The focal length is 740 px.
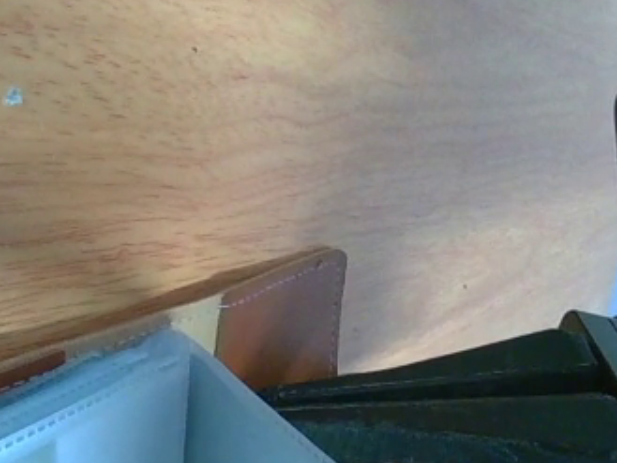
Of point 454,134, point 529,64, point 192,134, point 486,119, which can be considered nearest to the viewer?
point 192,134

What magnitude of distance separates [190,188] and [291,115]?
1.48 inches

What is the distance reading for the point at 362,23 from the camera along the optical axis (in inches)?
7.57

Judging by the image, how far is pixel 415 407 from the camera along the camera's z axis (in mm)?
158

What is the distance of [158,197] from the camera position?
138mm

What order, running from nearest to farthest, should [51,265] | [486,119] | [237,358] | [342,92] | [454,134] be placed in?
[51,265], [237,358], [342,92], [454,134], [486,119]

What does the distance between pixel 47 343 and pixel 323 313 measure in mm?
97

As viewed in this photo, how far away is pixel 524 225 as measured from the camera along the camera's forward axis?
0.370 metres

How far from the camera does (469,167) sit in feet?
0.937

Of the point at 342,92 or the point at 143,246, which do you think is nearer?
the point at 143,246

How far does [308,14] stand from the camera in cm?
17.0

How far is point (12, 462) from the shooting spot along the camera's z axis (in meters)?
0.097

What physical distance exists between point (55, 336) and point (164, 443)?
0.028 metres

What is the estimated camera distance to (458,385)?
170 millimetres

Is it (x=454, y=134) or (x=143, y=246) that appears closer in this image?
(x=143, y=246)

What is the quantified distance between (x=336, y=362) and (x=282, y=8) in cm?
10.6

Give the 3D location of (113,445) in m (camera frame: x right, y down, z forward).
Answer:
(-0.032, 0.035, 0.116)

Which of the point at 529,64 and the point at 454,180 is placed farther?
the point at 529,64

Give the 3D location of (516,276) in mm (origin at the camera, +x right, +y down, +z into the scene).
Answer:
(102, 23, 383)

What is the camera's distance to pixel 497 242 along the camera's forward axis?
1.114 ft

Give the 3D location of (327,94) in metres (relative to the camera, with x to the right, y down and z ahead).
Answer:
(0.004, -0.033, 0.184)

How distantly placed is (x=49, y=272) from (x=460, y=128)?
183 millimetres

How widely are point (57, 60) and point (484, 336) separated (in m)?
0.285
